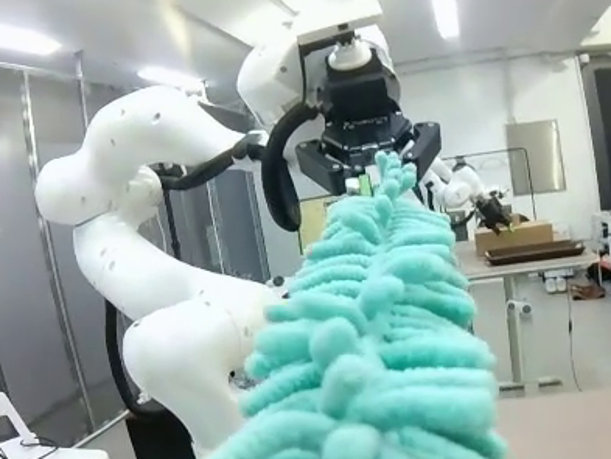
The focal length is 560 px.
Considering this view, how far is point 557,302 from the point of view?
4654 mm

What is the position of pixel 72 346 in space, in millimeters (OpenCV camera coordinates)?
(-1826, 865, 4046)

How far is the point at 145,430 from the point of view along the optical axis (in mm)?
2260

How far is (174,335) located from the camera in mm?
657

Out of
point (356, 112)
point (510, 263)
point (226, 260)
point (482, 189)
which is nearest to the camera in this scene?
point (356, 112)

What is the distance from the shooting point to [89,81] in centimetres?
450.8

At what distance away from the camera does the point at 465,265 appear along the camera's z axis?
221.1 centimetres

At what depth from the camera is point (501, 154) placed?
19.710 feet

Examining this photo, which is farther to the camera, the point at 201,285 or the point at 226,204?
the point at 226,204

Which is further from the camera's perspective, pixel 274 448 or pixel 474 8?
pixel 474 8

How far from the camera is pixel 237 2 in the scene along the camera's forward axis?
3.802 meters

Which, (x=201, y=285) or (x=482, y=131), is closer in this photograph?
(x=201, y=285)

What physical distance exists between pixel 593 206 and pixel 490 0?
3095 millimetres

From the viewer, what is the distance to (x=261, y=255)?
239.13 inches

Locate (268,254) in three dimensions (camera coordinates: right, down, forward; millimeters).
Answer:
(-409, 268, 6125)

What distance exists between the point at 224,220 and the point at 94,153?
16.210 feet

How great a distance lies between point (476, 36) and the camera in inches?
193.85

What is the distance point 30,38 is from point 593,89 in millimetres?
5628

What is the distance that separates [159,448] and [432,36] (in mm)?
4233

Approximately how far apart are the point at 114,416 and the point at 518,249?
357.0 centimetres

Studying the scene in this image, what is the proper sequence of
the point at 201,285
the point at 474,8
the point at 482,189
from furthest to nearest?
the point at 474,8 > the point at 482,189 > the point at 201,285

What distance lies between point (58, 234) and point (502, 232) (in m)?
3.327

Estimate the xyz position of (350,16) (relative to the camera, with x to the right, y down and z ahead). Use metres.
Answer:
(0.037, -0.188, 0.470)
